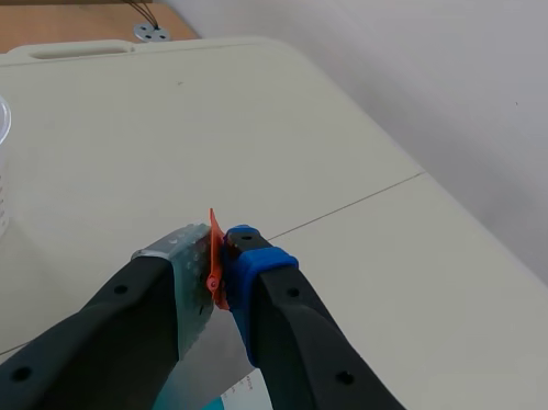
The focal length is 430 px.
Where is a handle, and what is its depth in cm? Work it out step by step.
Position in the image: (51, 50)
Endpoints: (9, 54), (136, 45)
Size in pixels = sqrt((136 - 9)^2 + (54 - 45)^2) = 127 px
True size ≈ 12.3 cm
Depth = focal length * true size / size in pixels = 430 * 12.3 / 127 = 41.6 cm
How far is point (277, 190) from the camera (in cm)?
37.9
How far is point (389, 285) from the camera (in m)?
0.351
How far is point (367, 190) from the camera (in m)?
0.417
